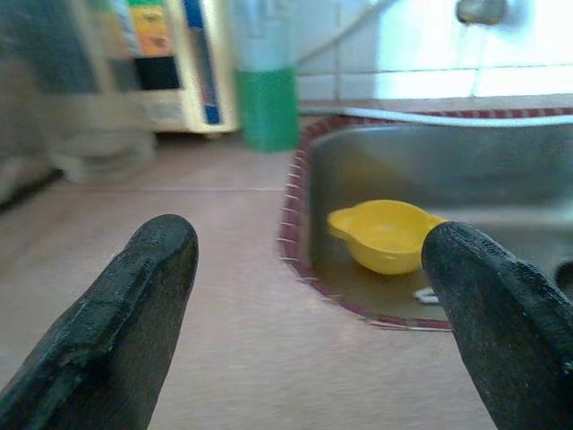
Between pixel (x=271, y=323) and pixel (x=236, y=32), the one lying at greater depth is pixel (x=236, y=32).
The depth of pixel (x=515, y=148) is 44.6 cm.
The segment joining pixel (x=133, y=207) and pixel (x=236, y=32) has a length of 17.6 cm.
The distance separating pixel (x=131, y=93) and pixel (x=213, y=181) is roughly 11.7 cm.
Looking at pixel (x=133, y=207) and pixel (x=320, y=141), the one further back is pixel (x=320, y=141).
